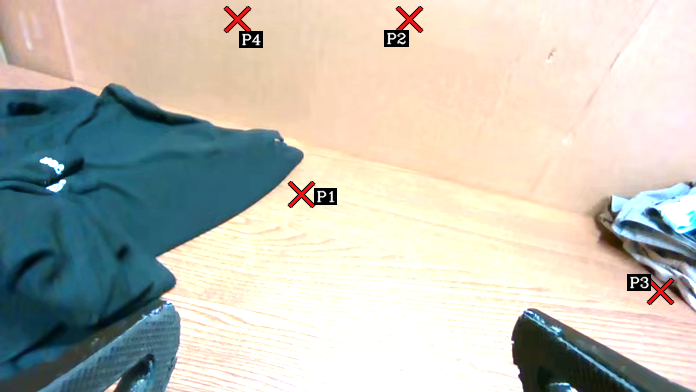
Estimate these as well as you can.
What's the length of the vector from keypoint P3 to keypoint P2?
0.528 m
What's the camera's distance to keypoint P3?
0.500 m
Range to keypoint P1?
0.467 m
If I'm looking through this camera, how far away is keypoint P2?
0.497 m
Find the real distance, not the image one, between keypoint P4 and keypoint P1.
0.273 m
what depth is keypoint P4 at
0.505 m
